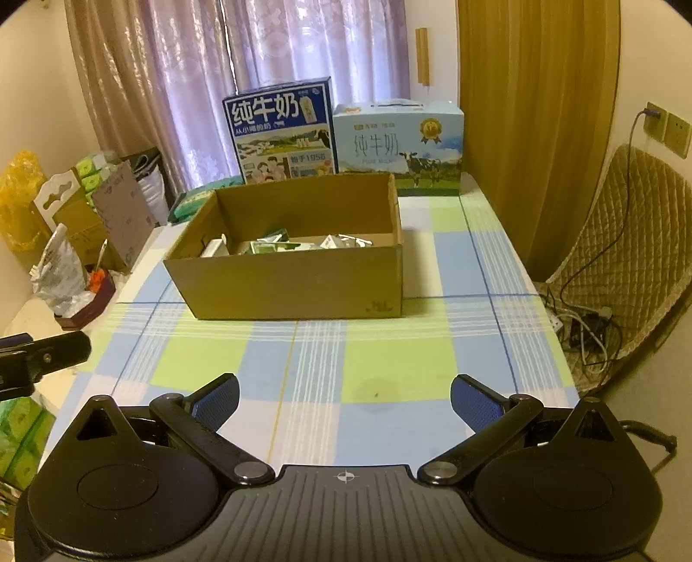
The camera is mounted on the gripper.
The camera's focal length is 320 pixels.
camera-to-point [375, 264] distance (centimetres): 39.9
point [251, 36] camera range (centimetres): 110.6
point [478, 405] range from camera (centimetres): 10.8
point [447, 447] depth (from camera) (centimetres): 32.5
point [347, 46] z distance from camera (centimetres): 116.6
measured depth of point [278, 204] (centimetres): 58.0
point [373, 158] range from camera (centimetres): 65.1
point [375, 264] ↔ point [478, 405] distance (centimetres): 30.2
